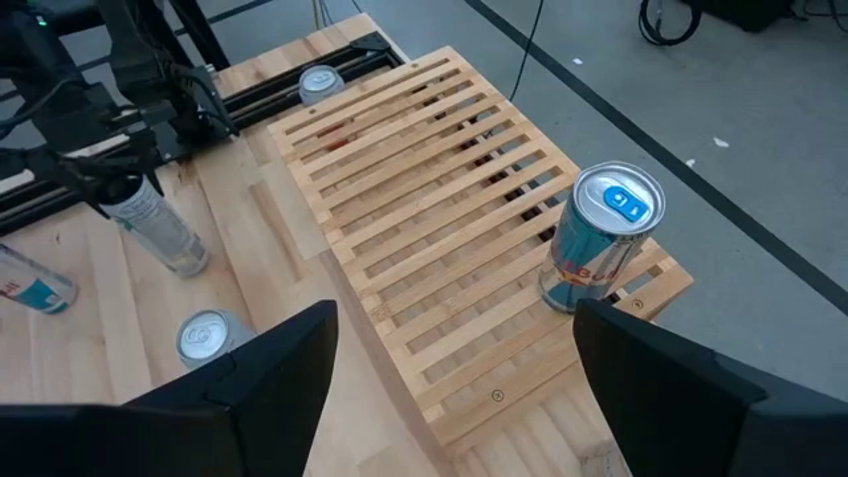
Q1. closer one? the white can at (146, 213) / the canned beverage at (614, 211)
A1. canned beverage

Q2. Would the canned beverage at (614, 211) make it through a 100 millimetres-wide passage? (yes/no)
A2. yes

